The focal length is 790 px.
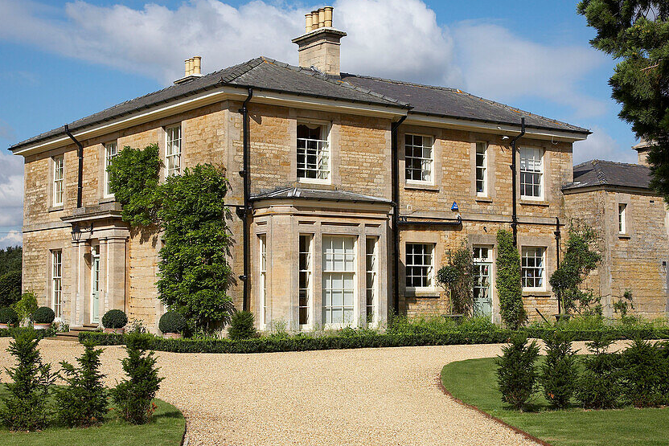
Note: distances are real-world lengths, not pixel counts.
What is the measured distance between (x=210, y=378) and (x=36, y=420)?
472 cm

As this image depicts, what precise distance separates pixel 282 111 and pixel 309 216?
3.19m

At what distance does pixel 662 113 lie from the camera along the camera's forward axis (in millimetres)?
11117

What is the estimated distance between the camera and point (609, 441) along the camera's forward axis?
907cm

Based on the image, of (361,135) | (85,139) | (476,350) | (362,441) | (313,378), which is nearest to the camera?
(362,441)

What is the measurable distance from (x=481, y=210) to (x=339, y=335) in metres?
7.96

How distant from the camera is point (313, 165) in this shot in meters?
21.8

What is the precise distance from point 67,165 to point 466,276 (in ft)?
46.6

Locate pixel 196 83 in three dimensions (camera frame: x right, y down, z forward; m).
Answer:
(-4.14, -4.18, 23.82)

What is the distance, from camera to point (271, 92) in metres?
20.4

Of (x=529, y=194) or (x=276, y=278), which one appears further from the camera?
(x=529, y=194)

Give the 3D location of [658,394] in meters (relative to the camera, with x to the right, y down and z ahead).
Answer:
(4.57, 2.43, 11.20)

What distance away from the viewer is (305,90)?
21361 mm

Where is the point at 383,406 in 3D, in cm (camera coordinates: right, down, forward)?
(71, 268, 1165)

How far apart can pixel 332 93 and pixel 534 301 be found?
991cm

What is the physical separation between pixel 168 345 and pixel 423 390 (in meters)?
7.44

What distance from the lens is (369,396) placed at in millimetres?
12463

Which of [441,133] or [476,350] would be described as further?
[441,133]

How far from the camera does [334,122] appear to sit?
21.8 meters

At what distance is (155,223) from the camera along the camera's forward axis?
22193mm

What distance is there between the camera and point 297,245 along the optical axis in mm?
19440

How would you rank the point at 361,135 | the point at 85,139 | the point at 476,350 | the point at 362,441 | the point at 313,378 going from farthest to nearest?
1. the point at 85,139
2. the point at 361,135
3. the point at 476,350
4. the point at 313,378
5. the point at 362,441

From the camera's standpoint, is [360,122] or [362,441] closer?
[362,441]
